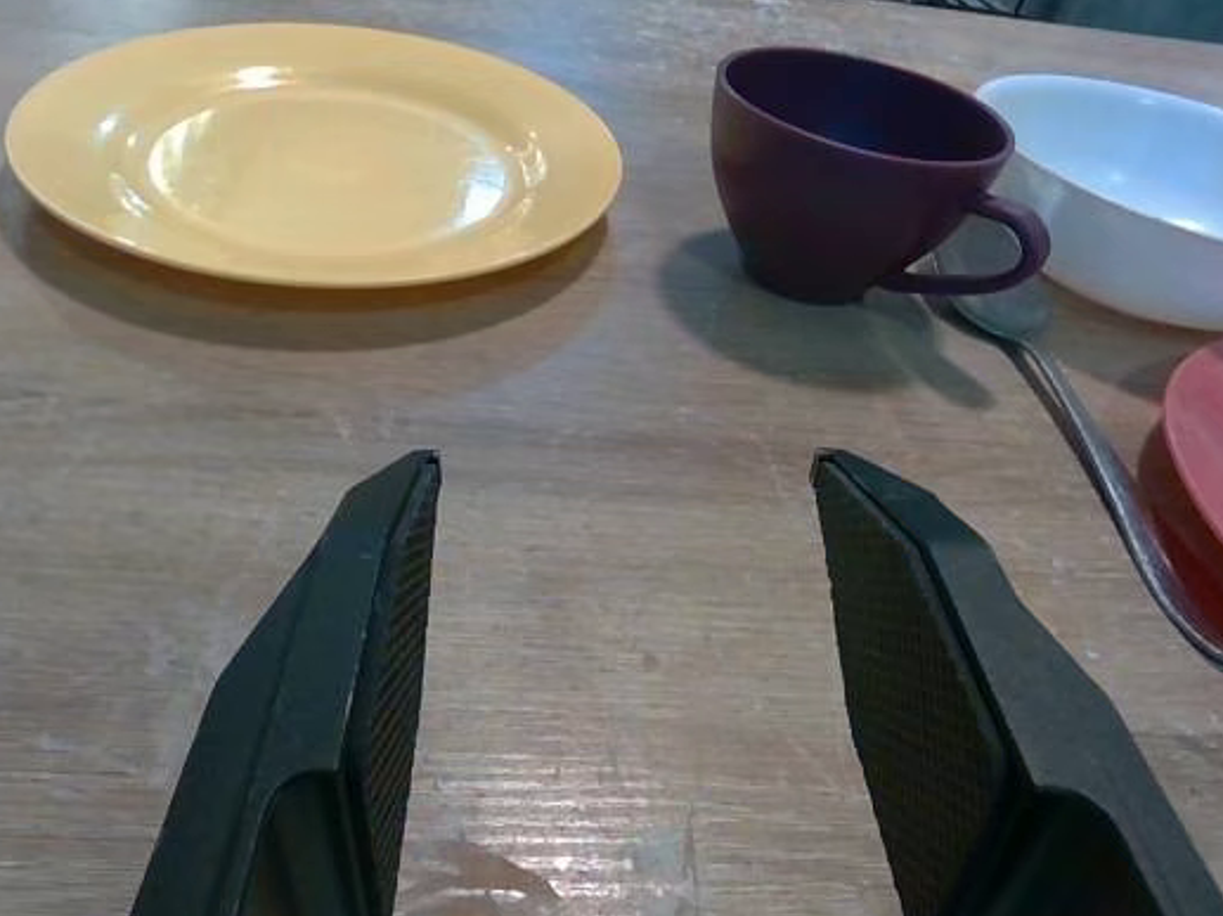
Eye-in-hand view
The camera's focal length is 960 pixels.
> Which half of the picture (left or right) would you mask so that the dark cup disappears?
right
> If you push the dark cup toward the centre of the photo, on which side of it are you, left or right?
right
